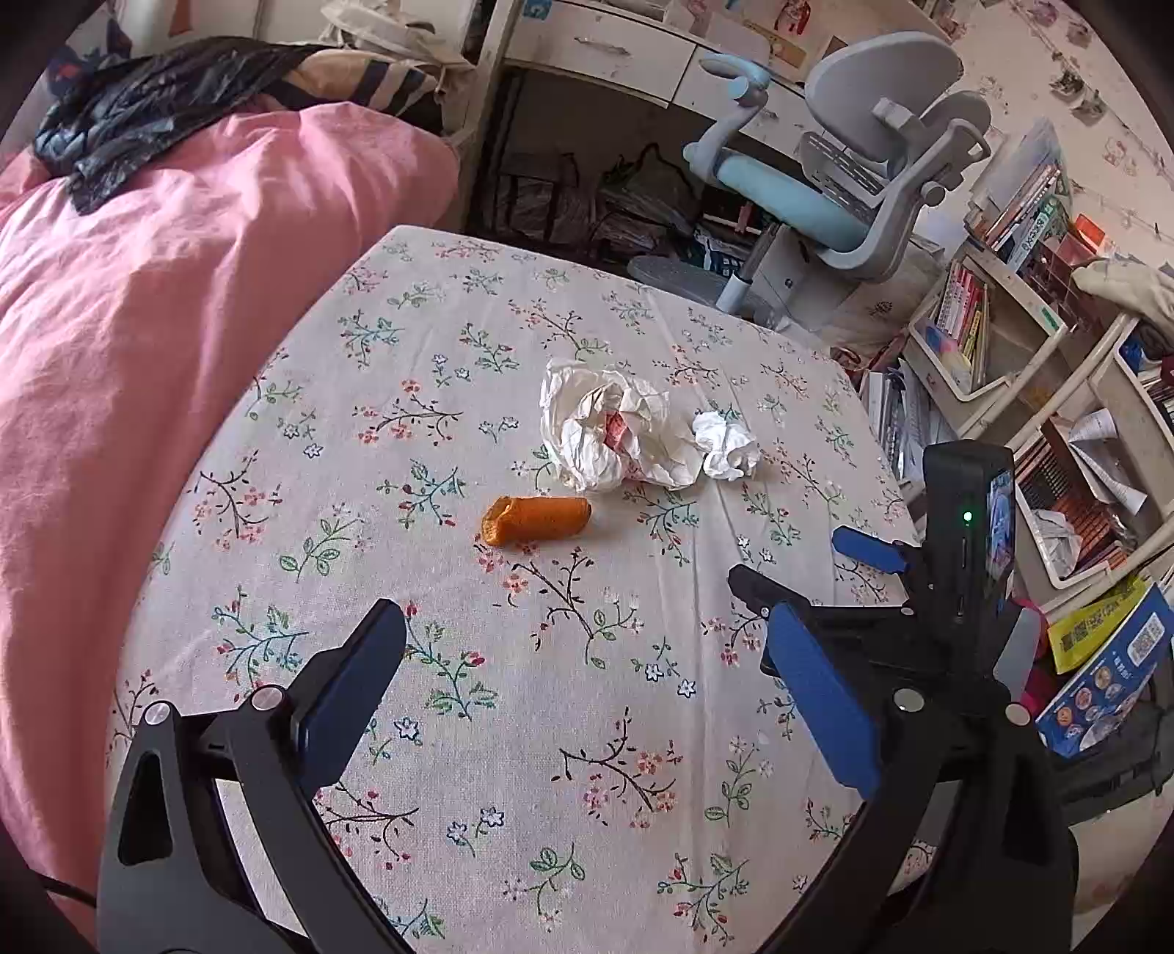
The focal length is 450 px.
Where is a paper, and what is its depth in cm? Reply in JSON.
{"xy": [731, 452], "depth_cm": 26.6}
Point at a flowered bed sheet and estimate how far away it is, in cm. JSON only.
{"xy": [580, 763], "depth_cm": 15.7}
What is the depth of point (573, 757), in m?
0.158
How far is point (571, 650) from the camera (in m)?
0.187
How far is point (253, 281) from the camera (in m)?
0.220
